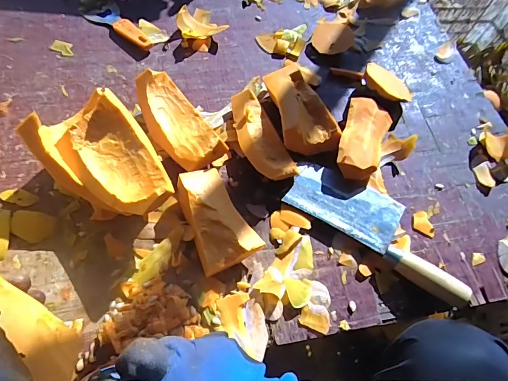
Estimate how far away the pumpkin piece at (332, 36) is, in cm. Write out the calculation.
Endpoints: (311, 38), (354, 38)
Actual span ≈ 7.5 cm
Span in pixels = 354 - 311 = 43 px
Focal length ≈ 350 px
Depth = focal length × actual span / span in pixels = 350 × 7.5 / 43 = 61.0 cm
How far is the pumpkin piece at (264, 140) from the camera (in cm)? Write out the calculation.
Endpoints: (233, 95), (282, 179)
Actual span ≈ 13.5 cm
Span in pixels = √((282 - 233)² + (179 - 95)²) = 97 px
Depth = focal length × actual span / span in pixels = 350 × 13.5 / 97 = 48.7 cm
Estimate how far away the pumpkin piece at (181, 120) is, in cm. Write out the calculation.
Endpoints: (137, 77), (209, 164)
Actual span ≈ 15.5 cm
Span in pixels = √((209 - 137)² + (164 - 77)²) = 113 px
Depth = focal length × actual span / span in pixels = 350 × 15.5 / 113 = 48.0 cm
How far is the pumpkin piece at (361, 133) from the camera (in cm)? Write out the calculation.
Endpoints: (372, 98), (350, 179)
Actual span ≈ 12.0 cm
Span in pixels = √((372 - 350)² + (179 - 98)²) = 84 px
Depth = focal length × actual span / span in pixels = 350 × 12.0 / 84 = 50.0 cm
